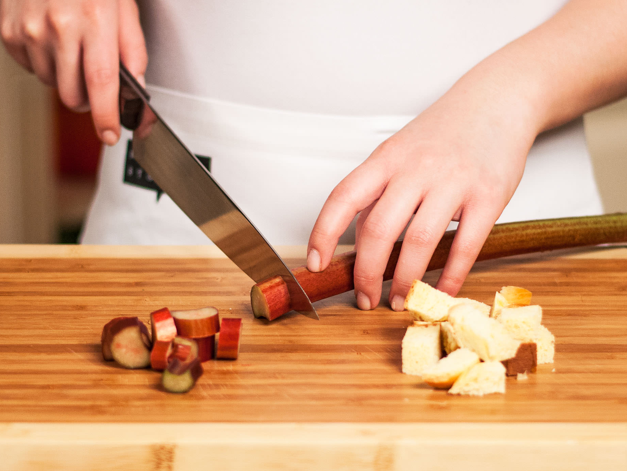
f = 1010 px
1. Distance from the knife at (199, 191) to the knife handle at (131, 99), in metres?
0.08
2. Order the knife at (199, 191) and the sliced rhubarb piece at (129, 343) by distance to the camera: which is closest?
sliced rhubarb piece
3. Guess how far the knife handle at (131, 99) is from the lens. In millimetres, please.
633
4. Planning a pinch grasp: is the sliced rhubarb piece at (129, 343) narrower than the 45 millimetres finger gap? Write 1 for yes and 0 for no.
1
